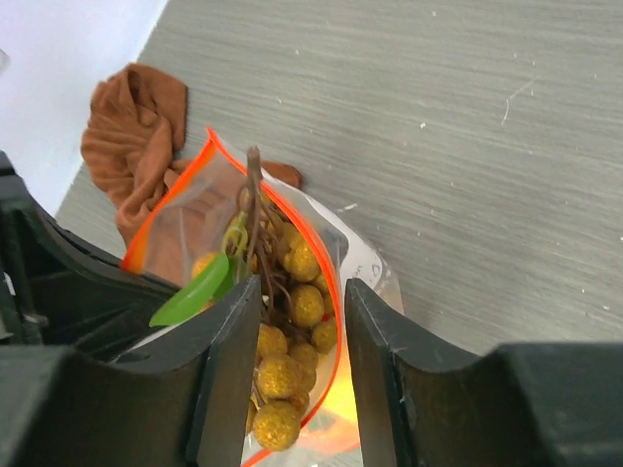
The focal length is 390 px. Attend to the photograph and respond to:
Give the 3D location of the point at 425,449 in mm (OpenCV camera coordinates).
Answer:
(17, 33, 59)

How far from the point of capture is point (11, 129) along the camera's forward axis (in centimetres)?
55.6

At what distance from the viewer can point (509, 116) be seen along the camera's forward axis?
40.5 centimetres

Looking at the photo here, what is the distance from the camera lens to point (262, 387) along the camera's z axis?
184mm

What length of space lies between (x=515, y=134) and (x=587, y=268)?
147 millimetres

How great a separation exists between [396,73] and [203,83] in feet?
0.894

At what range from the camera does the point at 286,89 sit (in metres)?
0.507

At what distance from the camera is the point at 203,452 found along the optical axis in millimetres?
72

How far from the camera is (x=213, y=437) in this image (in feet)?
0.249

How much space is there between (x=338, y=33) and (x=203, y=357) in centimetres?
51.5

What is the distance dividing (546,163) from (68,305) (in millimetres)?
412

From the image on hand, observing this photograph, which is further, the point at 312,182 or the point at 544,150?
the point at 312,182

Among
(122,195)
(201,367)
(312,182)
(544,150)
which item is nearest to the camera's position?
(201,367)

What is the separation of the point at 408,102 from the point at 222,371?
0.425 m

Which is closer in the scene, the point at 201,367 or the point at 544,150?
the point at 201,367

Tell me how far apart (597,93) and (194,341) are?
45.7 cm

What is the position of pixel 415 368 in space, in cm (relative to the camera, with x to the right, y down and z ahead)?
(1.6, 2.1, 6.1)

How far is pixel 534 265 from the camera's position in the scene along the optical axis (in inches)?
14.31

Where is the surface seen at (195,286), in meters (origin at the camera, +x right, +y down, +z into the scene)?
(-0.056, 0.025, 0.187)

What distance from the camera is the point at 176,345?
0.081m

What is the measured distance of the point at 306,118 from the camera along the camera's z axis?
0.485 m

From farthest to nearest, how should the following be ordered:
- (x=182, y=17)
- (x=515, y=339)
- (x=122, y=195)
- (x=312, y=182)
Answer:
(x=182, y=17), (x=122, y=195), (x=312, y=182), (x=515, y=339)
